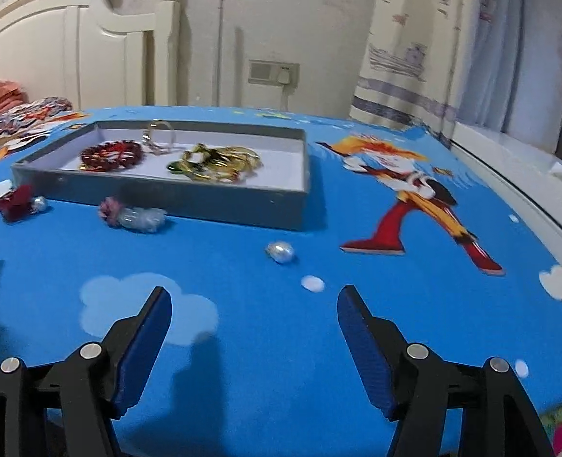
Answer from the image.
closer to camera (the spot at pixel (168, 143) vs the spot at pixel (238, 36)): The spot at pixel (168, 143)
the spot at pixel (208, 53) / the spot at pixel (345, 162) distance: 0.839 metres
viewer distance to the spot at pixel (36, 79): 0.875 metres
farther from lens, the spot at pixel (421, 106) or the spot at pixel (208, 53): The spot at pixel (208, 53)
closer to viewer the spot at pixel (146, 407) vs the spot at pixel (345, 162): The spot at pixel (146, 407)
